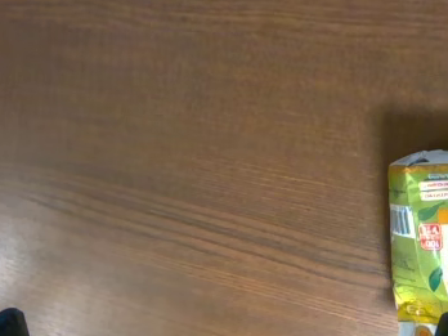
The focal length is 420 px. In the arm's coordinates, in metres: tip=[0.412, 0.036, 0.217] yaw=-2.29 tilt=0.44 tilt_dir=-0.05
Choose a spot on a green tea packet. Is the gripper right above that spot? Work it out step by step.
Green tea packet: pixel (444, 253)
Going straight down, the gripper lands at: (314, 201)
Offset right in the image ≈ 0.078 m
Offset up in the image ≈ -0.018 m
Image right, in the arm's axes = (cos(yaw), sin(yaw)) = (cos(-2.29), sin(-2.29)) = (-0.659, -0.752)
Image up, in the arm's axes = (-sin(yaw), cos(yaw)) = (0.752, -0.659)
Move = offset right · image right + offset up · image up = 0.078 · (-0.659, -0.752) + (-0.018) · (0.752, -0.659) = (-0.065, -0.047) m
Goal = tip + move = (0.412, 0.036) + (-0.065, -0.047) = (0.347, -0.011) m
Distance to move = √((-0.065)² + (-0.047)²) = 0.080 m
Lined up (within 0.02 m)? 0.080 ≥ 0.02, so no
